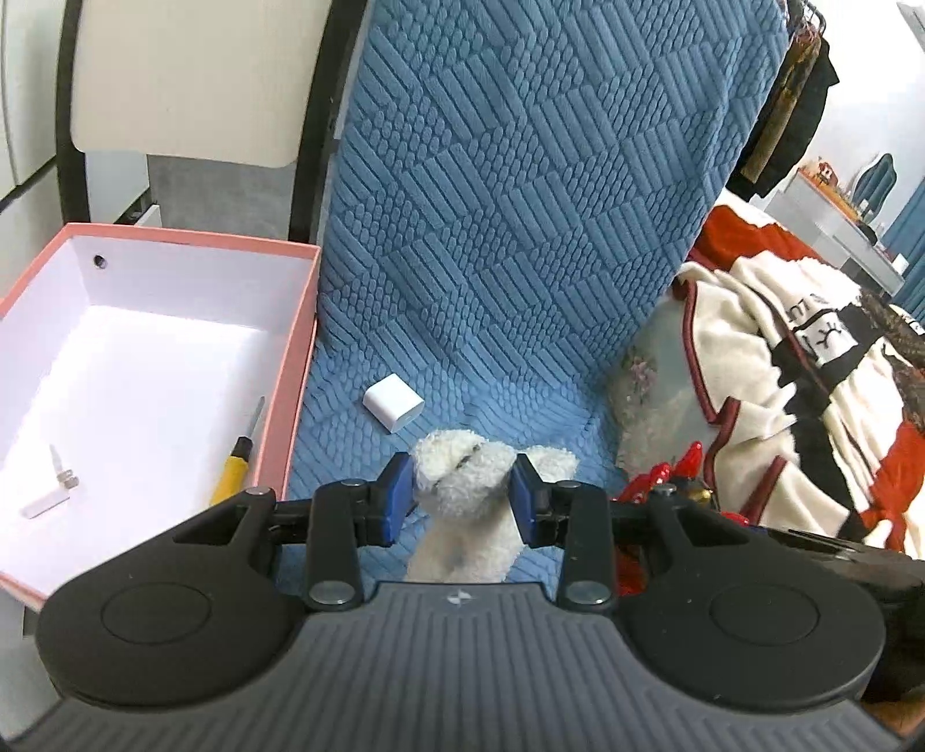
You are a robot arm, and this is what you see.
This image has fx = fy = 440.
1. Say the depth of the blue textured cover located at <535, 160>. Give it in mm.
350
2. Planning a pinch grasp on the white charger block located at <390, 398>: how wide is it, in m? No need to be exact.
0.05
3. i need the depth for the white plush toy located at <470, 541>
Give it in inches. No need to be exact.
6
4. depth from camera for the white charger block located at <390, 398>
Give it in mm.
415
